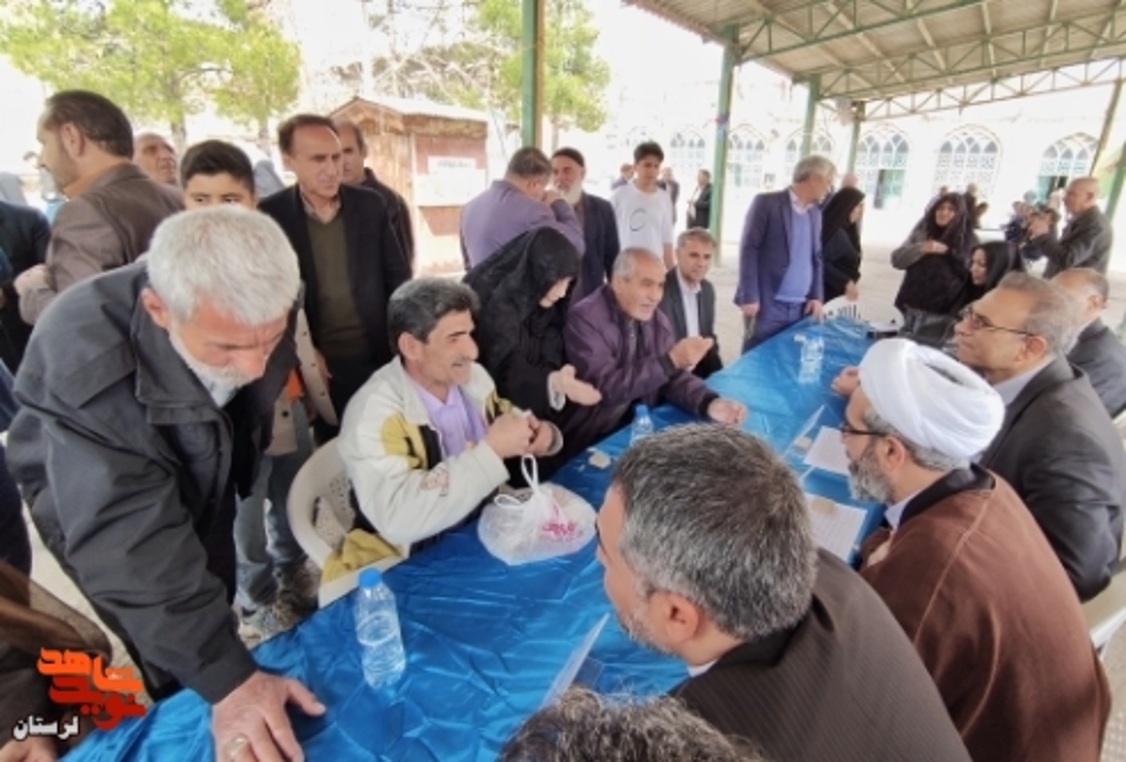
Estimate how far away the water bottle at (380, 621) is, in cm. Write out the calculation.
Edge pixels: (365, 568), (388, 687)
True span ≈ 25.5 cm
Apparent span = √((388 - 365)² + (687 - 568)²) = 121 px
Focal length ≈ 580 px
Distance from the camera = focal length · true span / apparent span = 580 · 25.5 / 121 = 122.2 cm
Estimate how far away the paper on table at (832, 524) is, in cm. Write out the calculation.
Edge pixels: (806, 495), (866, 516)
True span ≈ 18.7 cm
Apparent span = √((866 - 806)² + (516 - 495)²) = 64 px
Distance from the camera = focal length · true span / apparent span = 580 · 18.7 / 64 = 169.5 cm
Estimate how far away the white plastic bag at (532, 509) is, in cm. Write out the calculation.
Edge pixels: (497, 493), (571, 553)
True span ≈ 25.9 cm
Apparent span = √((571 - 497)² + (553 - 493)²) = 95 px
Distance from the camera = focal length · true span / apparent span = 580 · 25.9 / 95 = 158.1 cm
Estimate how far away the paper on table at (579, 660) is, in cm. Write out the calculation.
Edge pixels: (609, 613), (547, 706)
True span ≈ 23.3 cm
Apparent span = √((609 - 547)² + (706 - 613)²) = 112 px
Distance from the camera = focal length · true span / apparent span = 580 · 23.3 / 112 = 120.7 cm
